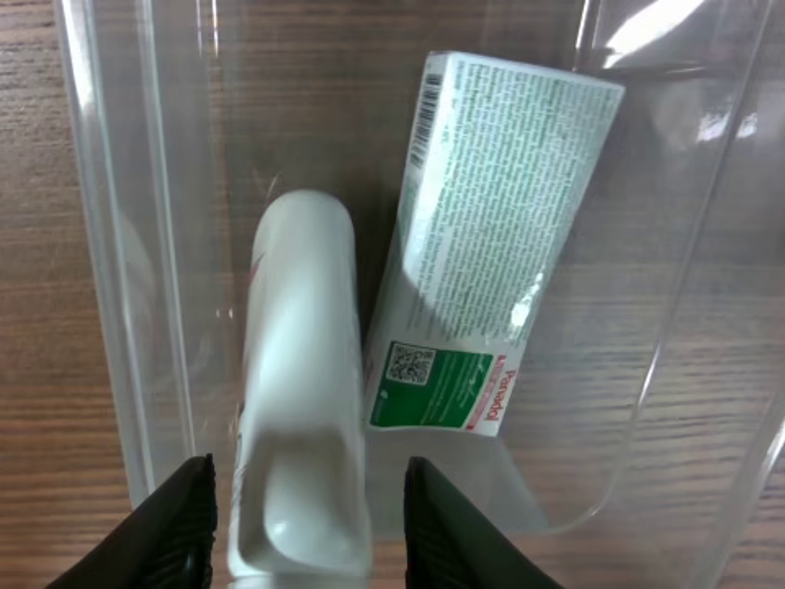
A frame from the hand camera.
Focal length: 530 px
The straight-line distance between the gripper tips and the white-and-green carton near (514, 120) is 10.6cm.
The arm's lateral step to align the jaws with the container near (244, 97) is 2.2cm to the left.
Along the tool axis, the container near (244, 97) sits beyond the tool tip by 10.9cm.
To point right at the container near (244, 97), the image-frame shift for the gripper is up.
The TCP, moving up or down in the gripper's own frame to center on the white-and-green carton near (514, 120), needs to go 5.2cm up.
